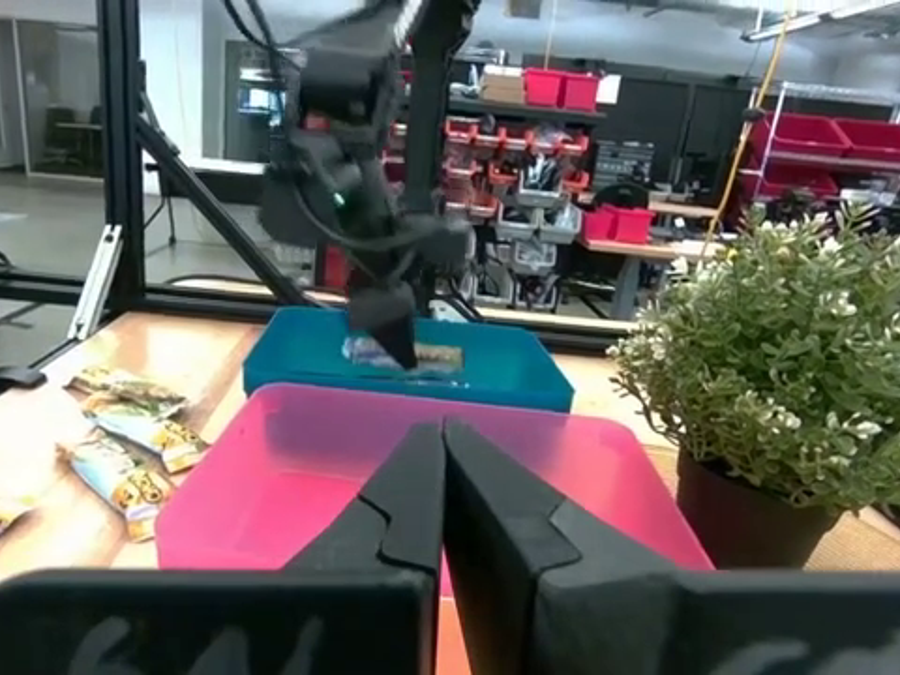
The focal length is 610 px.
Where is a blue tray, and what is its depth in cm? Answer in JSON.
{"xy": [510, 375], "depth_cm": 61.9}
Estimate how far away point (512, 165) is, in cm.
228.6
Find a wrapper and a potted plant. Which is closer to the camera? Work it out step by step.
Wrapper: pixel (132, 486), depth ≈ 39.5 cm
Potted plant: pixel (794, 359), depth ≈ 28.8 cm
Compare the depths: 28.8 < 39.5
Answer: potted plant
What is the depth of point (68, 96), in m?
4.178
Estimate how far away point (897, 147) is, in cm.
339.5
